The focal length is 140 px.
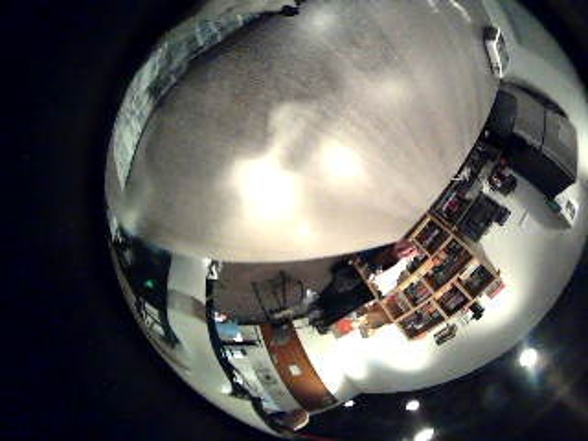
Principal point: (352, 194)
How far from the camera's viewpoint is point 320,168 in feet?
0.52

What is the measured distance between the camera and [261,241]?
0.563 feet

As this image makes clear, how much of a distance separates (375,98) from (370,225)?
23.0 centimetres

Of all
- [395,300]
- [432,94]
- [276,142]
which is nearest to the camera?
[276,142]

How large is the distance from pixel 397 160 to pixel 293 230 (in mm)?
197

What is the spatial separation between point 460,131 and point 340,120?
323 millimetres

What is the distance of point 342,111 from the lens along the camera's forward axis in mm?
132

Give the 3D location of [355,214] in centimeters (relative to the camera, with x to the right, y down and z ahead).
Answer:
(0.5, 3.5, 24.0)

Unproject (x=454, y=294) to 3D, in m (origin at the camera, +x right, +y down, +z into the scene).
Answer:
(1.253, 1.238, 1.186)

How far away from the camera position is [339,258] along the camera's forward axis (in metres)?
1.91

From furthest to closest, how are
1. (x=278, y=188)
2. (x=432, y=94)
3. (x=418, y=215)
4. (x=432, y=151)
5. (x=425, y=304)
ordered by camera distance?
(x=425, y=304)
(x=418, y=215)
(x=432, y=151)
(x=432, y=94)
(x=278, y=188)

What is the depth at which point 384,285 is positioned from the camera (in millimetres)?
1103

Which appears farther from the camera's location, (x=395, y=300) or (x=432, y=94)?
(x=395, y=300)

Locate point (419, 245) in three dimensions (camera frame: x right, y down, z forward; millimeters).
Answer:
(892, 680, 1661)

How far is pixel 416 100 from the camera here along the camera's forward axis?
164mm

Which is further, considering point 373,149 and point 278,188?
point 373,149

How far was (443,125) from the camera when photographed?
227 mm

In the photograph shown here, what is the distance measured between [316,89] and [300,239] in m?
0.21

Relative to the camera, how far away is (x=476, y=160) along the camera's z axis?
1415 mm

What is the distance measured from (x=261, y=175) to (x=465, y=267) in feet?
6.34

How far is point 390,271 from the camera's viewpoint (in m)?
1.14

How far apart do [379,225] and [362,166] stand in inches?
6.57

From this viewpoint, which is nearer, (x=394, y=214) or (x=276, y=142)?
(x=276, y=142)
